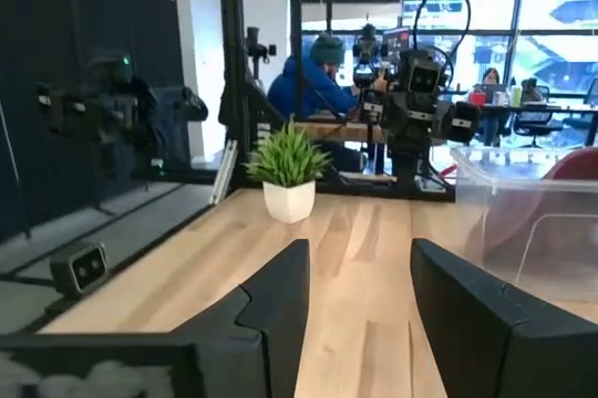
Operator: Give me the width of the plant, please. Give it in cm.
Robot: 10.0 cm
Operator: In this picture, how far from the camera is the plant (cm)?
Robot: 59.6 cm
